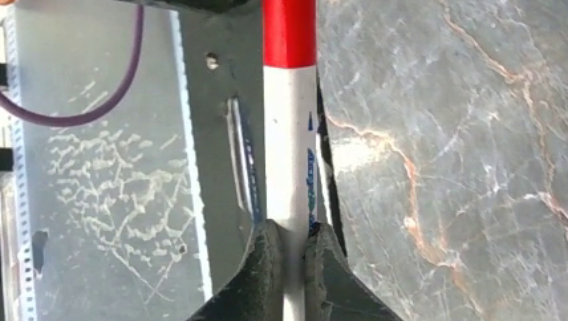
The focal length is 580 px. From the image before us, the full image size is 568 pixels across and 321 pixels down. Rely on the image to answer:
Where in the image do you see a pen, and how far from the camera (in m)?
(288,155), 0.137 m

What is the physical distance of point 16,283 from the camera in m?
0.676

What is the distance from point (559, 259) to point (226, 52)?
0.774 feet

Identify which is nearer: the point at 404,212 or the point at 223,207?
the point at 404,212

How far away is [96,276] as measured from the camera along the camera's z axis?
0.512 metres

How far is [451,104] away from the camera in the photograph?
0.816ft

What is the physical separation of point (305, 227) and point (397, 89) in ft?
0.502

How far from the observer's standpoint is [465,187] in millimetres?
244

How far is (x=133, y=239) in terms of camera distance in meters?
0.462

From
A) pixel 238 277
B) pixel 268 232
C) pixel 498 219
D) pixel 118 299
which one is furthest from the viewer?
pixel 118 299

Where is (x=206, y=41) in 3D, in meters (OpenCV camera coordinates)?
(-0.051, -0.079, 0.386)

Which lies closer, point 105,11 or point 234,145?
point 234,145

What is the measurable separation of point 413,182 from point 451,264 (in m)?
0.041

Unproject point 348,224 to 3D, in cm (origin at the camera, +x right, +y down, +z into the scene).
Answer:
(3.3, 3.3, 29.4)

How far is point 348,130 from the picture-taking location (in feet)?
0.967

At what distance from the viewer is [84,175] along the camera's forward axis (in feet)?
1.752

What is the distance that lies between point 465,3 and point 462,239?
102mm

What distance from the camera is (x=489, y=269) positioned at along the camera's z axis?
0.234 m
